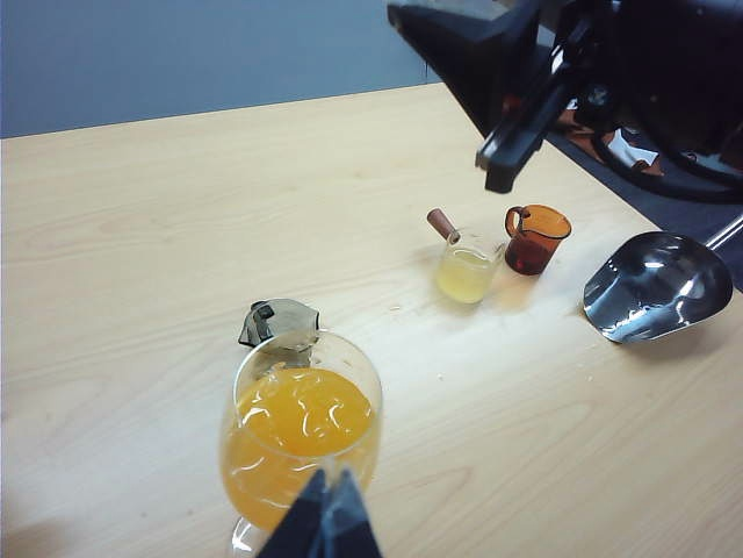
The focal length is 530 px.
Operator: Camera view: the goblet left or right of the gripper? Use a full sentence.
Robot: In this image, the goblet sits on the gripper's left.
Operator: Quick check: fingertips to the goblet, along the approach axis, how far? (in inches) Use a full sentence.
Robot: Along where the gripper points, the separation between its tips and the goblet is 5.5 inches.
